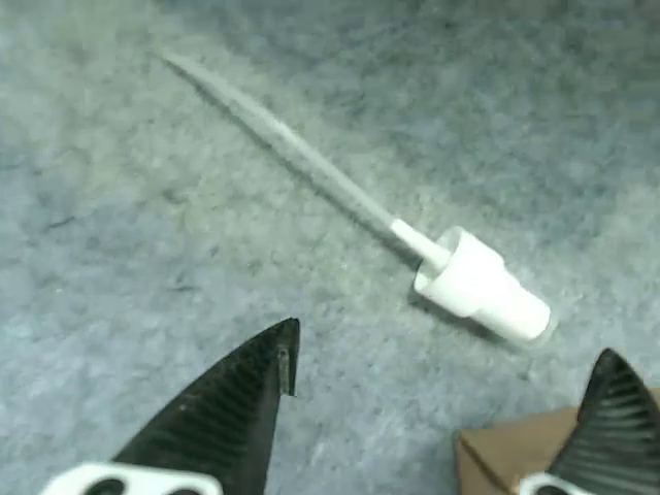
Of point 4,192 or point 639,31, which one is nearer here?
point 4,192

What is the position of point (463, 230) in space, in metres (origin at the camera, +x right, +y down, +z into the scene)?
(0.038, -0.005, 0.146)

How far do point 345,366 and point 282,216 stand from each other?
0.175ft

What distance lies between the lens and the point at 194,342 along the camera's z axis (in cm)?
14.7

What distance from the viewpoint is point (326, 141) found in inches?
6.02

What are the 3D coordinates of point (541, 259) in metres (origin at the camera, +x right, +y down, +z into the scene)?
(0.068, 0.004, 0.159)

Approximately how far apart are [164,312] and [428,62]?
0.119m

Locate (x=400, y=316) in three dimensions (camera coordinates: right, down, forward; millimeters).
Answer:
(19, 23, 154)

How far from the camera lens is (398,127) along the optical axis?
0.510 ft

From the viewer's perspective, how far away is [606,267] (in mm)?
162

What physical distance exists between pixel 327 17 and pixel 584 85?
9.1 cm

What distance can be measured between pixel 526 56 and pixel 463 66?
2.3 cm

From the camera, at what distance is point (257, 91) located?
0.151 metres

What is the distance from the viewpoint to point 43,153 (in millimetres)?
144

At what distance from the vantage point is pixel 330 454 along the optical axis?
0.150m

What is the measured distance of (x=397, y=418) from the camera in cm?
15.2

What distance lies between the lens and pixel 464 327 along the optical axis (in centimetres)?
15.6

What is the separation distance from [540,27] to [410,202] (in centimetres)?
7.6

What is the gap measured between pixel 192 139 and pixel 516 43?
114 mm
